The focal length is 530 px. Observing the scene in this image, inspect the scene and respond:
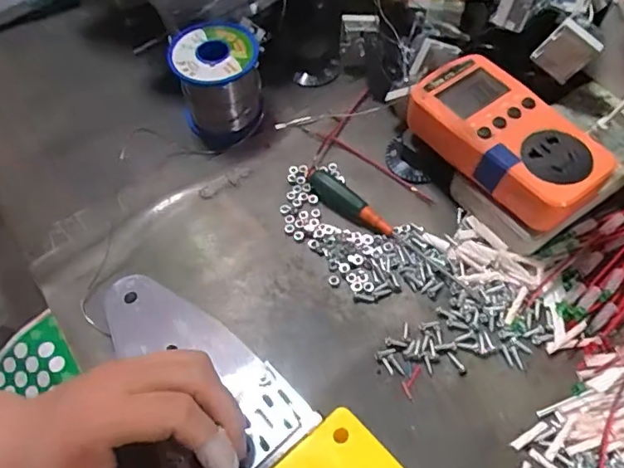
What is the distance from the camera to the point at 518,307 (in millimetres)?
337

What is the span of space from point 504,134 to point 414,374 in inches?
6.28

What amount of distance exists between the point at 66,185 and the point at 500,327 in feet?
1.082

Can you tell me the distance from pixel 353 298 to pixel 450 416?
9.3cm

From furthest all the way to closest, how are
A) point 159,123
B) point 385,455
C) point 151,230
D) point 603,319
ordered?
point 159,123 > point 151,230 > point 603,319 > point 385,455

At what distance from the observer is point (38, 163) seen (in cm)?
41.6

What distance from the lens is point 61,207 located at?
1.279ft

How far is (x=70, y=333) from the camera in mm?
344

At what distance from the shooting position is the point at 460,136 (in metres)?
0.335

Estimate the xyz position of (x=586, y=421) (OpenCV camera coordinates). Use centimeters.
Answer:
(15.5, 10.6, 29.7)

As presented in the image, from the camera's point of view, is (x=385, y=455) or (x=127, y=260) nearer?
(x=385, y=455)

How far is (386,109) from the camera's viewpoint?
413 millimetres

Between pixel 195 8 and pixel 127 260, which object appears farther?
pixel 195 8

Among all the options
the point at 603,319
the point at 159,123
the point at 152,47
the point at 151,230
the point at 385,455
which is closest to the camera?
the point at 385,455

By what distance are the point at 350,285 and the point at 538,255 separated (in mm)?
126

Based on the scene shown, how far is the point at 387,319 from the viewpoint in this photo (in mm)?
340

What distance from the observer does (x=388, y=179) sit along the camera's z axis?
39.3 centimetres

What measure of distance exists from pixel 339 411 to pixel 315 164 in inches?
7.75

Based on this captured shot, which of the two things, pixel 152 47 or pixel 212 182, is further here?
pixel 152 47

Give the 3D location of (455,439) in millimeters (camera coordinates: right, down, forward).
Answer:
(83, 118, 303)

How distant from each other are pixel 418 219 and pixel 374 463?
0.178 meters

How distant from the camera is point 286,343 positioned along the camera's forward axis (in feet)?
1.092

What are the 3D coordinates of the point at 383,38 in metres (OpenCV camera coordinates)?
(0.058, -0.157, 0.422)
